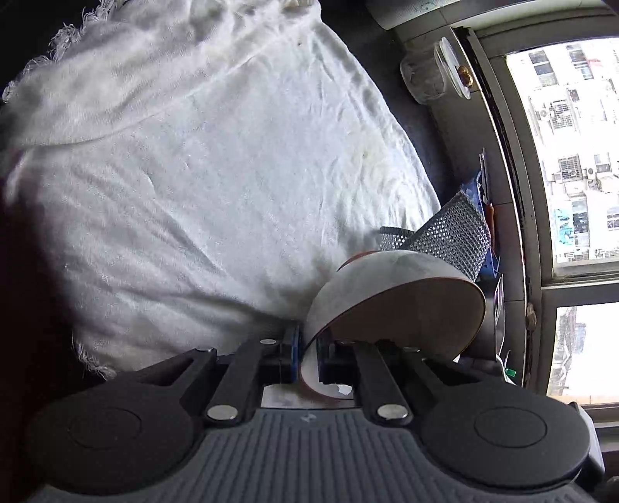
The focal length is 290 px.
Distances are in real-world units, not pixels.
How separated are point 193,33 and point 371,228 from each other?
204 millimetres

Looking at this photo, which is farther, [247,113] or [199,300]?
[247,113]

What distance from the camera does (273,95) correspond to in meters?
0.177

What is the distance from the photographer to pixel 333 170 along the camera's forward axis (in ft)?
0.707

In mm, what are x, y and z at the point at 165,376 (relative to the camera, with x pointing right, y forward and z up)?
(-42, 73, -35)

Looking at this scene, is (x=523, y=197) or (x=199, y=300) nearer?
(x=199, y=300)

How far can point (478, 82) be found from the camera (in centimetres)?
36.9

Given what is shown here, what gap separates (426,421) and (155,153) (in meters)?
0.151

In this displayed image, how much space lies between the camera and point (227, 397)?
2.53 inches

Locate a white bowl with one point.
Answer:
(390, 298)

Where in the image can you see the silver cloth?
[452,236]

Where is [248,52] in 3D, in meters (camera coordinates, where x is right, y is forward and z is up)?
(-0.039, 0.156, 0.138)

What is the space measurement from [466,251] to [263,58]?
0.197 m

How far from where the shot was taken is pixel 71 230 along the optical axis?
93mm

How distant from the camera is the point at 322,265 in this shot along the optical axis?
197 millimetres

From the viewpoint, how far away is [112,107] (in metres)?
0.100

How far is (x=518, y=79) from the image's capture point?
0.370 meters

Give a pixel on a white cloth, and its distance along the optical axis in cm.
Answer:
(216, 166), 14.7 cm

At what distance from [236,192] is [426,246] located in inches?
4.78

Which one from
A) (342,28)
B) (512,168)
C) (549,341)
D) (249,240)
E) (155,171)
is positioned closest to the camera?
(155,171)
